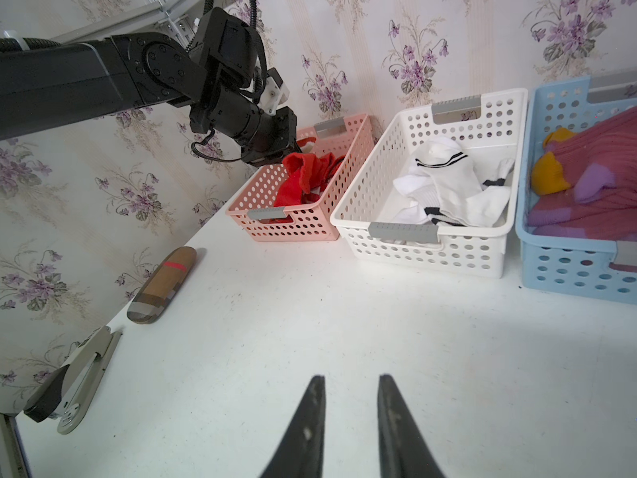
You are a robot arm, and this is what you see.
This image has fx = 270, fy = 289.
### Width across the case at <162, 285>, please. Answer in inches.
2.3 in

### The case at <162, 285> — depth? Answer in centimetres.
50.1 cm

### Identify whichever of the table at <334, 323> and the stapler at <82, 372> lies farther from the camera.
the stapler

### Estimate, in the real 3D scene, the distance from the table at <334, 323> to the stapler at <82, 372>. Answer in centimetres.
41.7 cm

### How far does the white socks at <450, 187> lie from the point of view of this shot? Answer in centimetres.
34.3 cm

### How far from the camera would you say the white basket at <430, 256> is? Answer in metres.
0.317 m

